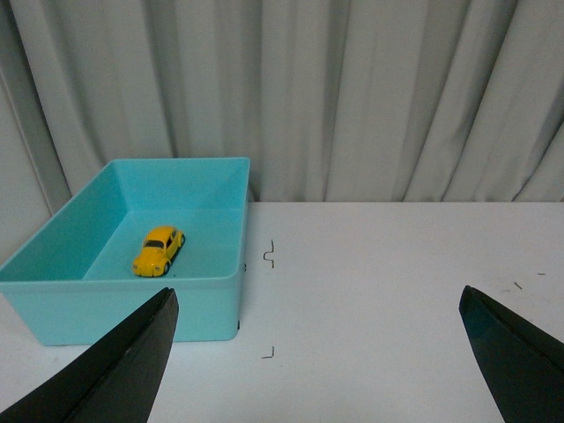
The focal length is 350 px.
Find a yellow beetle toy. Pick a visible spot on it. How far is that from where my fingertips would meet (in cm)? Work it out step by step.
Where the fingertips would meet: pixel (312, 290), depth ≈ 10.2 cm
Yellow beetle toy: pixel (159, 249), depth ≈ 47.3 cm
Ahead = object depth − fingertip depth = 47.3 − 10.2 = 37.1 cm
Right of the fingertips ≈ -17.4 cm
Down from the fingertips ≈ 2.3 cm
Total distance = √(ahead² + right² + down²) = √(37.1² + (-17.4)² + 2.3²) = 41.0 cm
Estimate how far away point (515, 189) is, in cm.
66.2
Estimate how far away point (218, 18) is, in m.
0.493
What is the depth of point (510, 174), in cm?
64.0
